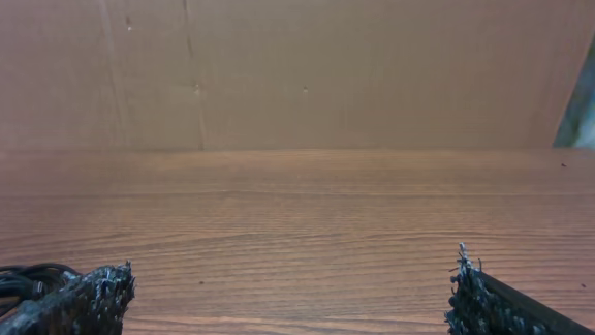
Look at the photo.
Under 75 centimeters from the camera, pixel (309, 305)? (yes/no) Yes
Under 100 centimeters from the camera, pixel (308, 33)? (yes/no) Yes
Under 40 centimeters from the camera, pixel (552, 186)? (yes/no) No
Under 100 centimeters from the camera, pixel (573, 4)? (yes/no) Yes
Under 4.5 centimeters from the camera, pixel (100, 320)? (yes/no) No
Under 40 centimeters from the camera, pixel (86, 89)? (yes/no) No
